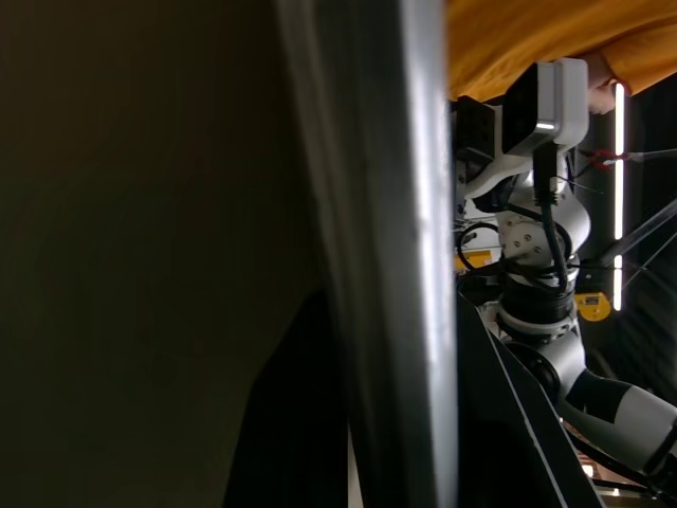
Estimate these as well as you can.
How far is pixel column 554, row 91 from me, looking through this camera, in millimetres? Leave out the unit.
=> 226
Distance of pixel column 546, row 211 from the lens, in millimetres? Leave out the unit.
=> 278
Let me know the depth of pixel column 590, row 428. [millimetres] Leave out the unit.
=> 359
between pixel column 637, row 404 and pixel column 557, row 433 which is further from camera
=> pixel column 637, row 404
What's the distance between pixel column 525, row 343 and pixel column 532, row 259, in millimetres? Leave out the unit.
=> 77
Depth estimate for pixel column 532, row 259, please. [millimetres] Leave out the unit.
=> 329
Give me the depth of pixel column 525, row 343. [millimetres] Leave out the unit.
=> 354
